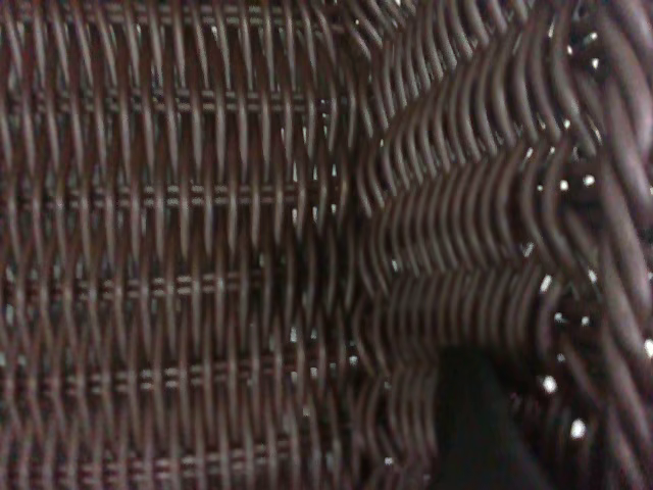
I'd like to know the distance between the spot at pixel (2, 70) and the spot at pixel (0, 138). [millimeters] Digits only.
20
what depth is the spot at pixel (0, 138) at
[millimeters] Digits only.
183
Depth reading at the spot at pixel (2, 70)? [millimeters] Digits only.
183
